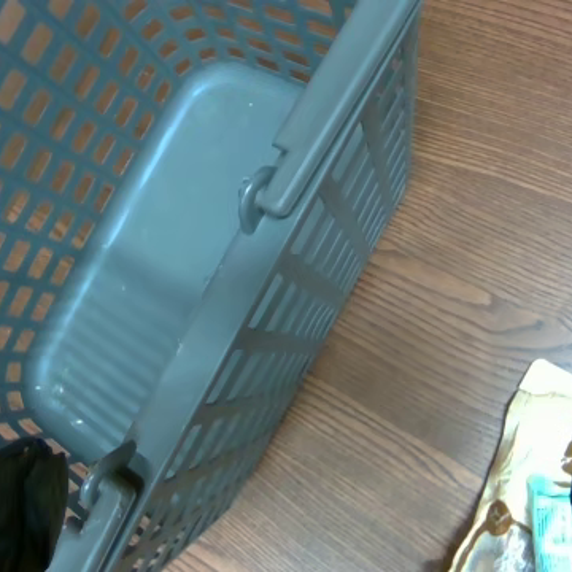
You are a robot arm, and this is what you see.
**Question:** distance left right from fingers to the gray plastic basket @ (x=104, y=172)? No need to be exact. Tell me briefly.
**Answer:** Best guess: 17cm to the left.

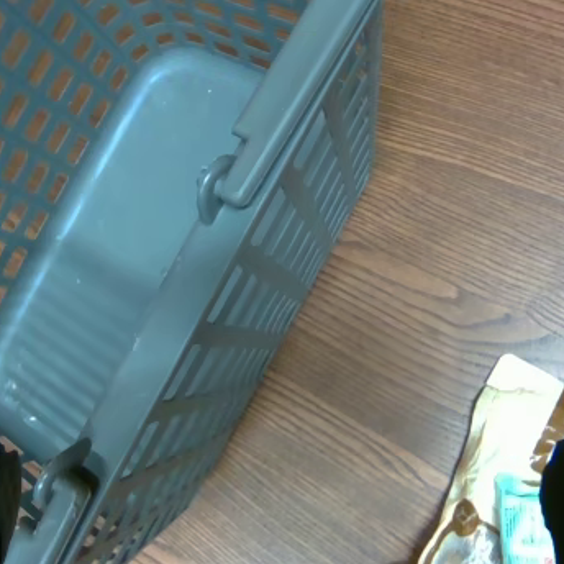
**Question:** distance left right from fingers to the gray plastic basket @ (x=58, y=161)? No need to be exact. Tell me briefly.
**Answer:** Best guess: 17cm to the left.

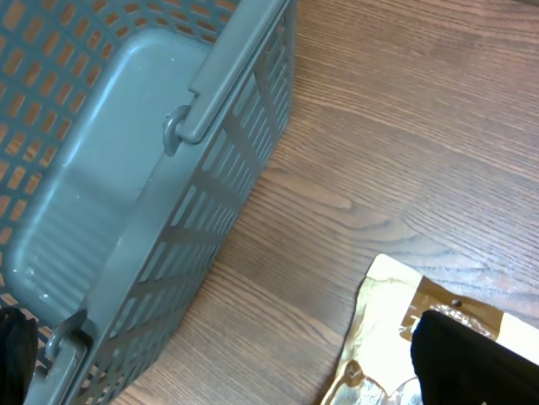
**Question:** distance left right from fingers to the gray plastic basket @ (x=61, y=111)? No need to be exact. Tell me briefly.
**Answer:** Best guess: 17cm to the left.

